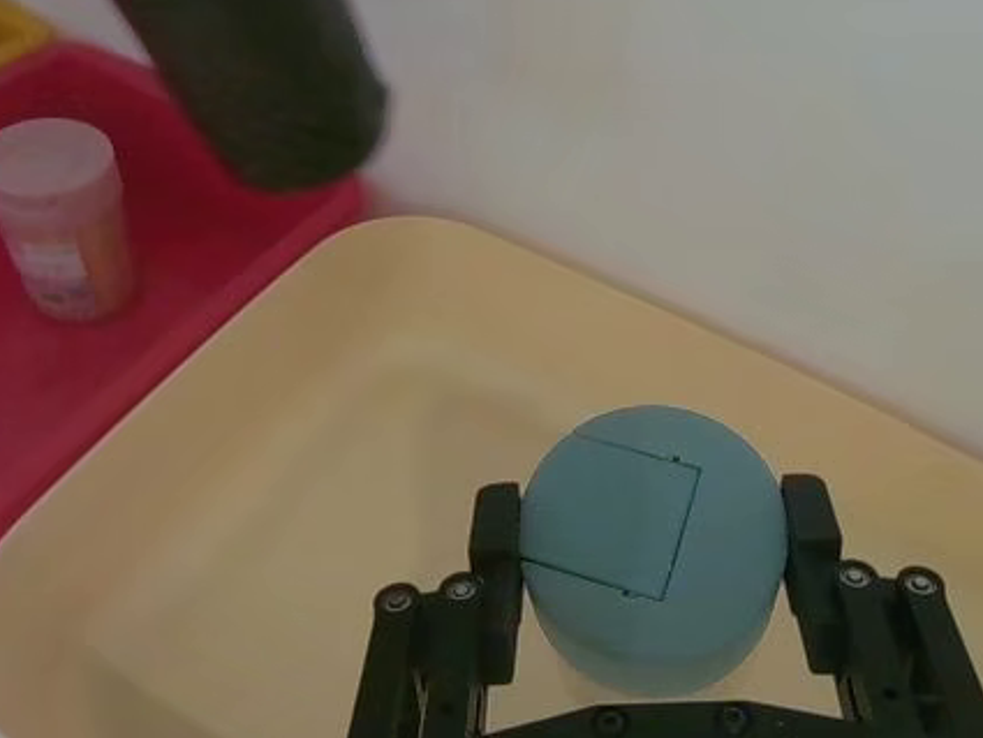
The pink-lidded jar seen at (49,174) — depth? 359 mm
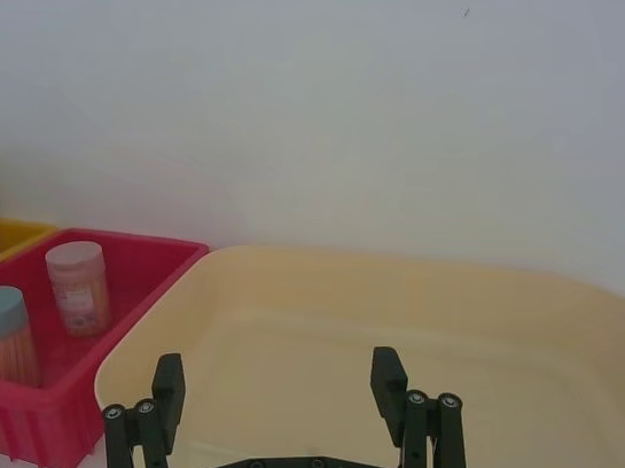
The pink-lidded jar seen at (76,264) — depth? 391 mm
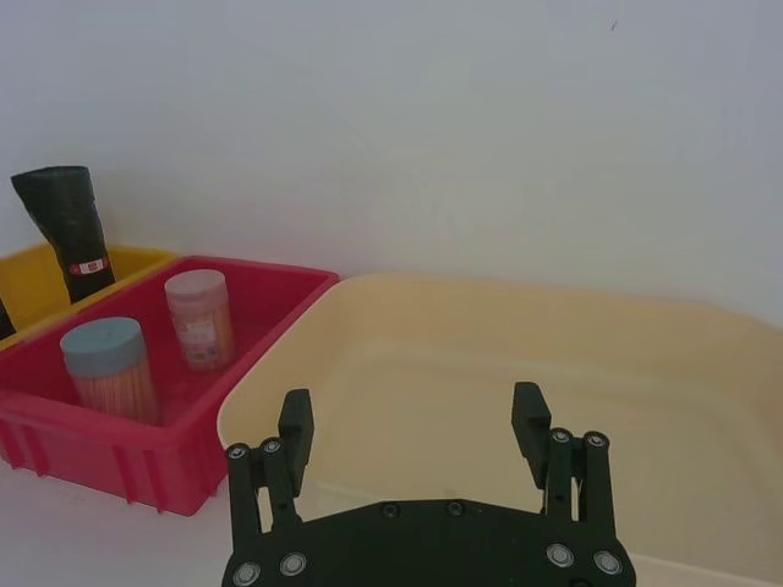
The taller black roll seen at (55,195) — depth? 417 mm
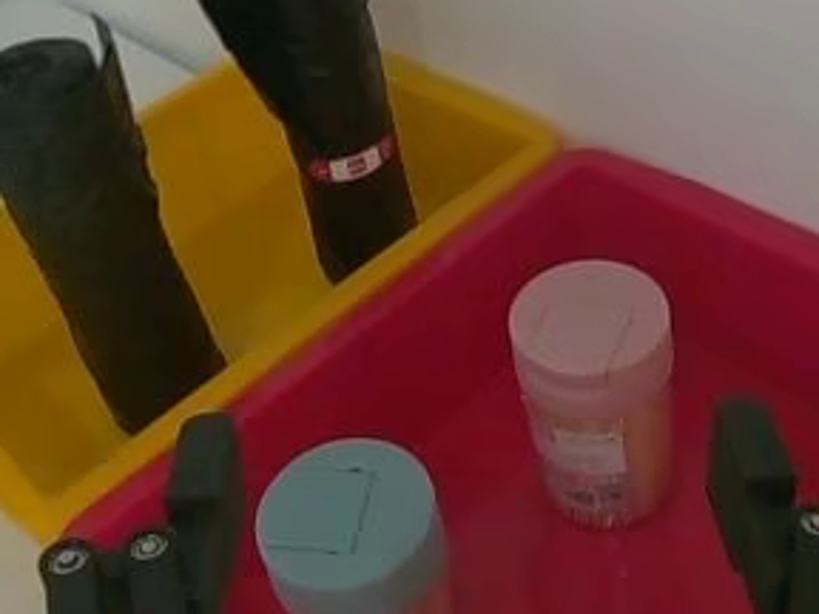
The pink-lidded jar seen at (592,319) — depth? 340 mm
